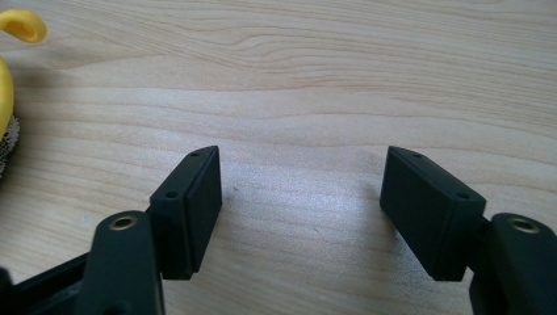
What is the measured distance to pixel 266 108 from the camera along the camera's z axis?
0.424ft

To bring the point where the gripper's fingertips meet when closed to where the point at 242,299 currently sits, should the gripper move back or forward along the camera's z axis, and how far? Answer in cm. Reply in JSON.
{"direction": "back", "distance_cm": 2.1}

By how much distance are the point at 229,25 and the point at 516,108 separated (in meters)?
0.149

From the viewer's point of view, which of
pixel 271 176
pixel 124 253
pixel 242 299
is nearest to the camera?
pixel 124 253

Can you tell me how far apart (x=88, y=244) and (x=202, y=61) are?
95mm

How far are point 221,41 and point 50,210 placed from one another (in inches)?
4.24

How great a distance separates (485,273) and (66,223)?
0.421 feet

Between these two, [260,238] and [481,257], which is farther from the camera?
[260,238]

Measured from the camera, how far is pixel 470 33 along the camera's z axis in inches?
6.22

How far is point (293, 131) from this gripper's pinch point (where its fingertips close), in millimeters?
21

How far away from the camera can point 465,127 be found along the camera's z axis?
0.414 ft

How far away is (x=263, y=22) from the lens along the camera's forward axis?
6.22 inches

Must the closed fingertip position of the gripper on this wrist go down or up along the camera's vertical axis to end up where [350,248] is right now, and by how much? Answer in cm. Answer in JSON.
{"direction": "down", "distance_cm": 2.5}

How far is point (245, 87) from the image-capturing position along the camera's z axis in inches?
5.31

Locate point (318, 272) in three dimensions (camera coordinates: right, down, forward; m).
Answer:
(0.014, 0.039, 0.096)

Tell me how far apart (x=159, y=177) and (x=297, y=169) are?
0.178 ft

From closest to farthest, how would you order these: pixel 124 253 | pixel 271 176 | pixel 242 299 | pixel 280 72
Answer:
1. pixel 124 253
2. pixel 242 299
3. pixel 271 176
4. pixel 280 72

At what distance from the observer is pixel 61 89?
133 mm

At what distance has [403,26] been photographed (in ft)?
0.522

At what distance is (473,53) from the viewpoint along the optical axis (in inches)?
5.92

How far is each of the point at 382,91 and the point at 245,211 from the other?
86 mm

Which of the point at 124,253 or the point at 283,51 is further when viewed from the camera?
the point at 283,51

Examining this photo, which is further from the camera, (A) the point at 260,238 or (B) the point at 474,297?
(A) the point at 260,238

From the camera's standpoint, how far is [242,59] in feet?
0.472

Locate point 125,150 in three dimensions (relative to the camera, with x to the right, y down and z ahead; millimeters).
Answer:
(-63, -3, 117)

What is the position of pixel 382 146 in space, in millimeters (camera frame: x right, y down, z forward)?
(44, -5, 121)

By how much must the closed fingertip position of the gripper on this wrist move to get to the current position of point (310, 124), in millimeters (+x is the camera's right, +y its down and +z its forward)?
(5, -21, 13)
